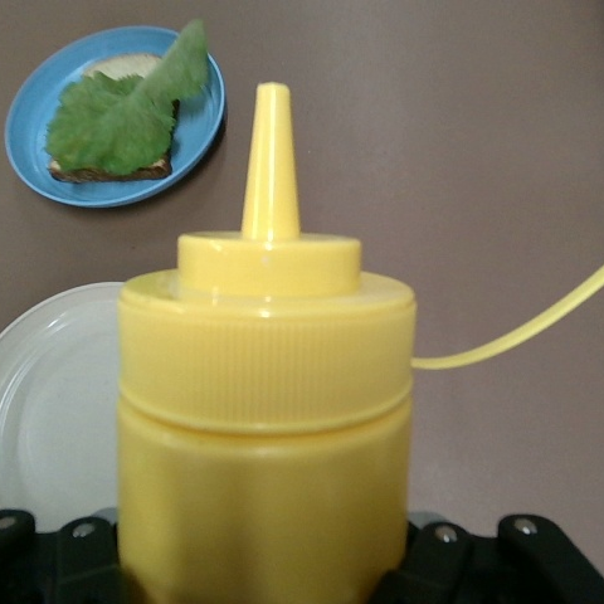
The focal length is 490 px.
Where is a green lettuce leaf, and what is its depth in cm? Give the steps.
Location: (111, 125)
Edges: (51, 154), (207, 74)
Apparent size = sqrt((207 - 51)**2 + (154 - 74)**2) = 175 px
Physical size ~ 15.0 cm
Distance = focal length * physical size / apparent size = 490 * 15.0 / 175 = 42.0 cm
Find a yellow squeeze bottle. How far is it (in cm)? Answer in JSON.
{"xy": [264, 405], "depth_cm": 7.4}
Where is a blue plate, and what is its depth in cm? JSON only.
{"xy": [200, 116], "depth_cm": 42.9}
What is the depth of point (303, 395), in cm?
7.4
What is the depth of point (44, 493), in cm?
33.0
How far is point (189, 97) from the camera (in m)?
0.425
